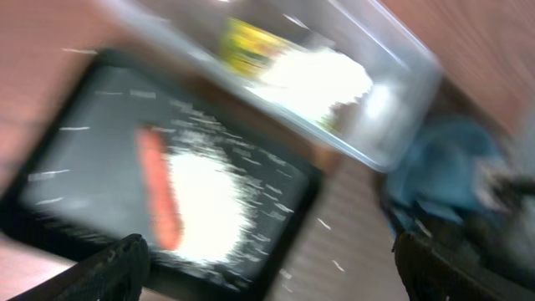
What left-right shift would put the TCP in line with the black tray seen at (x=53, y=232) (cm)? Use a full sentence.
=> I need to move sideways to line up with the black tray seen at (x=53, y=232), and the move is 20.9 cm to the left.
Along the gripper's pointing direction, how far is the fingertip plane from the black tray seen at (x=53, y=232) (cm)? Use a full sentence.
=> To be level with the black tray seen at (x=53, y=232), the gripper must still advance 12.8 cm.
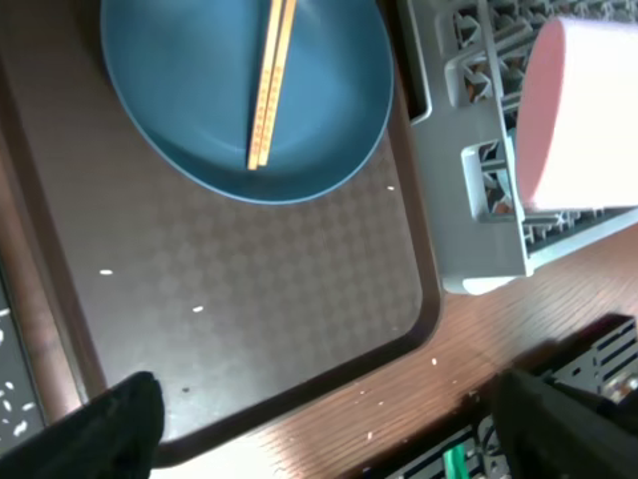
What left-right shift would put the TCP in line with the brown tray seen at (x=259, y=301) (cm)? Use a full sentence.
=> I need to move sideways to line up with the brown tray seen at (x=259, y=301), and the move is 4.9 cm to the left.
Along the gripper's pointing direction, how far is the fingertip plane from the pale pink cup seen at (x=632, y=115) (cm)? Use a full sentence.
=> To be level with the pale pink cup seen at (x=632, y=115), the gripper must still advance 7.7 cm.
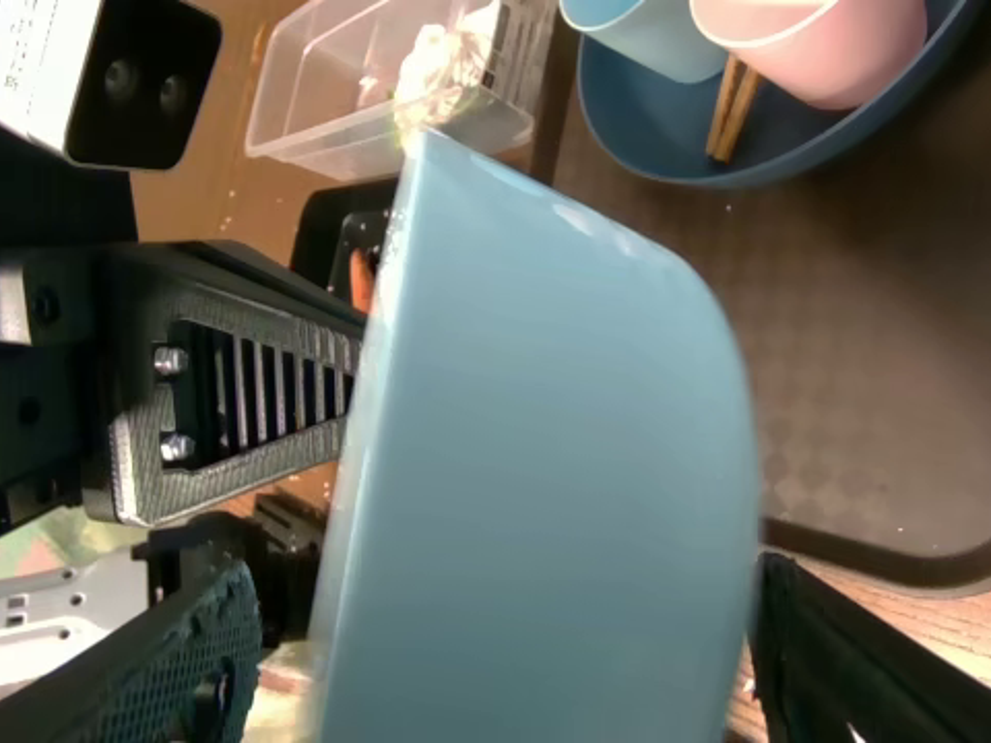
What left-right shift would put the TCP in line with the brown tray seen at (x=909, y=289) (cm)? Use a full sentence.
=> I need to move sideways to line up with the brown tray seen at (x=909, y=289), and the move is 17.5 cm to the right.
Along the gripper's pointing direction, how far is the fingertip plane from the brown tray seen at (x=909, y=289) (cm)? Use a full sentence.
=> To be level with the brown tray seen at (x=909, y=289), the gripper must still advance 19.5 cm.
